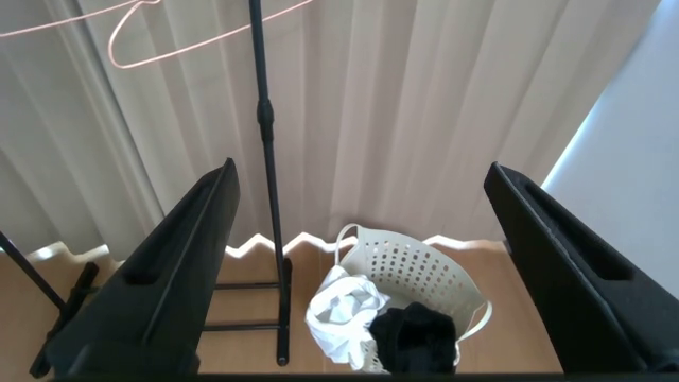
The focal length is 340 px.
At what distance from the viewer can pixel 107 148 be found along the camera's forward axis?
108.3 cm

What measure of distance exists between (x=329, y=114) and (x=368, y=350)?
2.245 feet

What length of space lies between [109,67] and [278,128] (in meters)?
0.457

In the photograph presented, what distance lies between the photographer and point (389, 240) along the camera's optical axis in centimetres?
118.4

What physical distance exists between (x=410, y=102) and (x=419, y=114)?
5.8 cm

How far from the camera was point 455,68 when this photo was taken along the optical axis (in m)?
0.966

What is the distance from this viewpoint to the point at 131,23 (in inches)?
32.40

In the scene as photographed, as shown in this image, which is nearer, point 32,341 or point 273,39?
point 273,39

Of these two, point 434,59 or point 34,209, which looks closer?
point 434,59

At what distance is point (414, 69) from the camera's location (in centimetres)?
95.2

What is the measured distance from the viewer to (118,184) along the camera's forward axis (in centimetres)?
117.3

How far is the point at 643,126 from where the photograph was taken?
93.6 centimetres

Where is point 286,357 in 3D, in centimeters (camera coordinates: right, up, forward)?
(-16.6, -54.4, 114.0)

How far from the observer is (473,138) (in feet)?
3.796

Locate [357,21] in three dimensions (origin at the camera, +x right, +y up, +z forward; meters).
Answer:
(0.049, 0.424, 0.853)

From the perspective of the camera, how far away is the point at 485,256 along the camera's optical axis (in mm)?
1559

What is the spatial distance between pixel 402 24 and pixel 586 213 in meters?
0.865

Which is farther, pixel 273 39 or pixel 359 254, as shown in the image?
pixel 359 254

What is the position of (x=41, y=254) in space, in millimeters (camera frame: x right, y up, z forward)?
(-1180, -245, 1364)

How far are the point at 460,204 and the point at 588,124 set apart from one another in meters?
0.504

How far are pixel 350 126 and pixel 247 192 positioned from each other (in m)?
0.476
